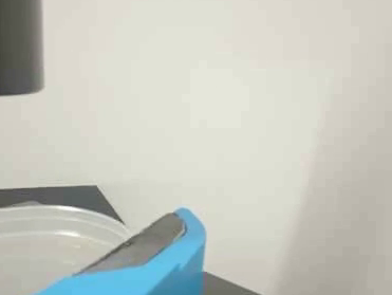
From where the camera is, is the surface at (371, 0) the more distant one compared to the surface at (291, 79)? No
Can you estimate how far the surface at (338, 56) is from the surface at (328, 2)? 0.035m
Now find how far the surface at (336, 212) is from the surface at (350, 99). 0.076m
